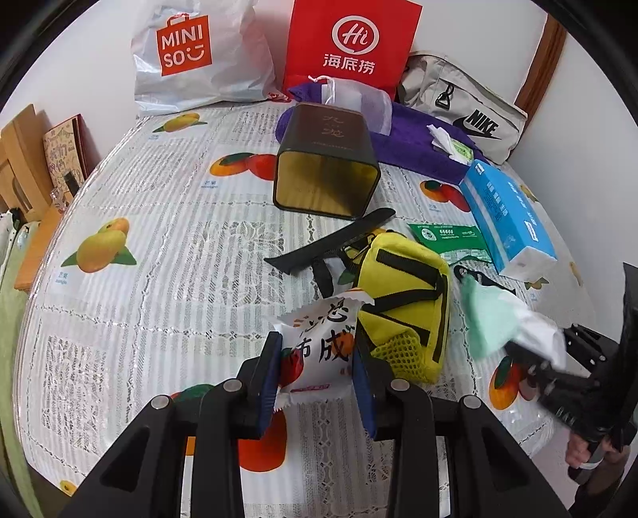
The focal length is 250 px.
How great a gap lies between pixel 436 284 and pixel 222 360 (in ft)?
0.514

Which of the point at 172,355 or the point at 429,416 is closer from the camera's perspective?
the point at 429,416

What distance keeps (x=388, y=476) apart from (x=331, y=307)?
0.117 meters

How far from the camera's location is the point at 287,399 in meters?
0.107

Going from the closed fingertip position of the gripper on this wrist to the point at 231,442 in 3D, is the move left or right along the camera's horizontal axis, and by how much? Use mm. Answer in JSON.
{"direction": "left", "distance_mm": 23}

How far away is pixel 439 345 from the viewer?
14.3 centimetres

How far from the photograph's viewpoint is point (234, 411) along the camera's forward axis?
0.224 feet

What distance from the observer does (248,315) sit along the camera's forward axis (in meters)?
0.153

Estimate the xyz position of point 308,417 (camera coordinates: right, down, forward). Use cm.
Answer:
(-0.4, 8.2, 12.6)

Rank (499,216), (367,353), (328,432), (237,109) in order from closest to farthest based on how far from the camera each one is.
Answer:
(367,353), (328,432), (499,216), (237,109)

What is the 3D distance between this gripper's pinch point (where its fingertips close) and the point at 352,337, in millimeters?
30

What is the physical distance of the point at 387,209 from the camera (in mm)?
229

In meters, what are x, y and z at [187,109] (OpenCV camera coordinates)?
(-0.215, -0.282, 0.300)

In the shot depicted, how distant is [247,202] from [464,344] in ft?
0.728

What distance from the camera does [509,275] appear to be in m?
0.217

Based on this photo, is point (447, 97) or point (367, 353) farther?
point (447, 97)

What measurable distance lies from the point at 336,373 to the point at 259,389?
0.040 metres

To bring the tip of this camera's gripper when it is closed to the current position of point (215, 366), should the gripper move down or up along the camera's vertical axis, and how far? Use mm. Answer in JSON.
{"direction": "down", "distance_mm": 19}

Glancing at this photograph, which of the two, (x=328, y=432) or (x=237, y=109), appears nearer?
(x=328, y=432)

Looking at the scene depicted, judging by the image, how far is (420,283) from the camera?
0.548 ft

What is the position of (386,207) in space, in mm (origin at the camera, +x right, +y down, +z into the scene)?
(73, -72, 237)

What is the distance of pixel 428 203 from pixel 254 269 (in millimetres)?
211

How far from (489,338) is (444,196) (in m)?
0.194

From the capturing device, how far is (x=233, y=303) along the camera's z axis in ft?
0.510

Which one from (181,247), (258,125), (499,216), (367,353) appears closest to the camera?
(367,353)

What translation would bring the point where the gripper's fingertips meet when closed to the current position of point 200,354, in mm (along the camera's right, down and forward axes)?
(-70, 13, 3)

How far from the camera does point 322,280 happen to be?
15.9cm
